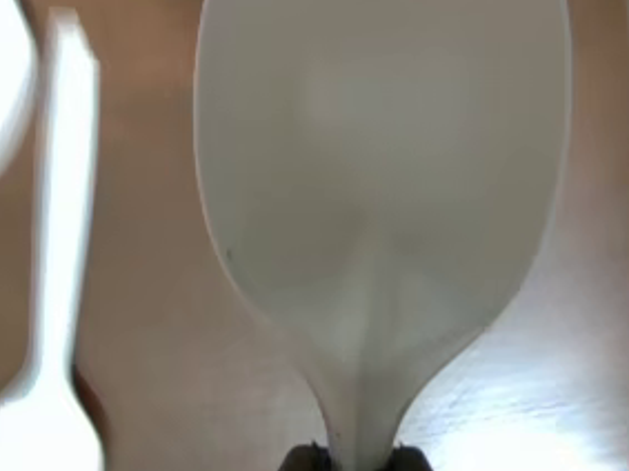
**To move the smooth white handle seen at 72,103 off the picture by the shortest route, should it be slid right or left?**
Left

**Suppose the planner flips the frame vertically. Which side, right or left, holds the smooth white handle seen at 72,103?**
Left

